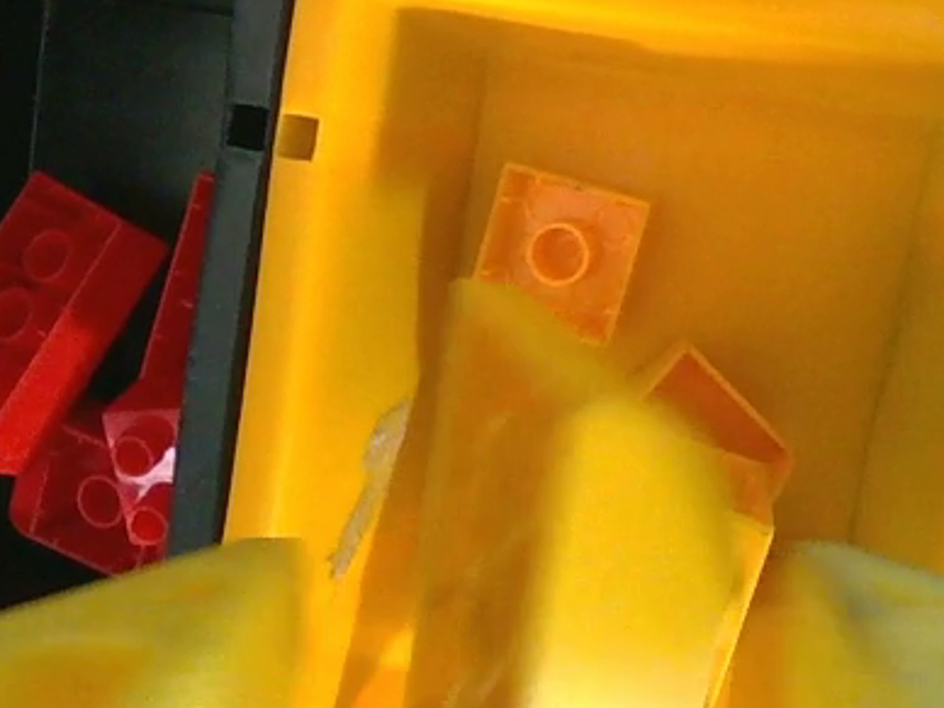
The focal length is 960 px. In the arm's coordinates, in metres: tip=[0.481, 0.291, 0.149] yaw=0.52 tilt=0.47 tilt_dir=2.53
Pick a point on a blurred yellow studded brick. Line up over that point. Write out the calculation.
Blurred yellow studded brick: pixel (585, 633)
Spot straight below the gripper: (544, 585)
Offset right in the picture ≈ 0.005 m
Offset up in the picture ≈ 0.001 m
Picture right, in the arm's axes = (cos(yaw), sin(yaw)) = (cos(0.52), sin(0.52)) = (0.868, 0.497)
Picture up, in the arm's axes = (-sin(yaw), cos(yaw)) = (-0.497, 0.868)
Move = offset right * picture right + offset up * picture up = 0.005 * (0.868, 0.497) + 0.001 * (-0.497, 0.868) = (0.004, 0.003) m
New position = tip + move = (0.481, 0.291) + (0.004, 0.003) = (0.485, 0.294) m
Length of the move = sqrt(0.004^2 + 0.003^2) = 0.005 m
Lined up before moving (within 0.02 m)? 0.005 < 0.02, so yes
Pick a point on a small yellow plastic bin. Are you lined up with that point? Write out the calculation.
Small yellow plastic bin: pixel (366, 25)
Spot straight below the gripper: (544, 585)
Offset right in the picture ≈ -0.041 m
Offset up in the picture ≈ 0.066 m
Picture right, in the arm's axes = (cos(yaw), sin(yaw)) = (cos(0.52), sin(0.52)) = (0.868, 0.497)
Picture up, in the arm's axes = (-sin(yaw), cos(yaw)) = (-0.497, 0.868)
Move = offset right * picture right + offset up * picture up = -0.041 * (0.868, 0.497) + 0.066 * (-0.497, 0.868) = (-0.068, 0.037) m
New position = tip + move = (0.481, 0.291) + (-0.068, 0.037) = (0.413, 0.328) m
Length of the move = sqrt((-0.068)^2 + 0.037^2) = 0.077 m
Lined up (within 0.02 m)? 0.077 >= 0.02, so no
